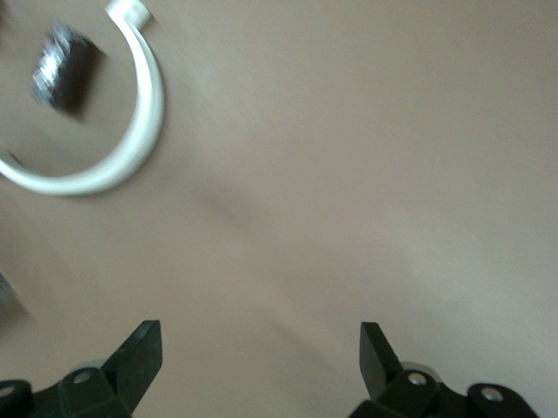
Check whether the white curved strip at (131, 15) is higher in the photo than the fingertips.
yes
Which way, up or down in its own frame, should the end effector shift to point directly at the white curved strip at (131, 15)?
up
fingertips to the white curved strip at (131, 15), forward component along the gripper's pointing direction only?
12.2 cm
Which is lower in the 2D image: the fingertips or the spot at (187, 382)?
the spot at (187, 382)
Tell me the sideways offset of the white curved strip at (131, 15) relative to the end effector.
11.0 cm to the left
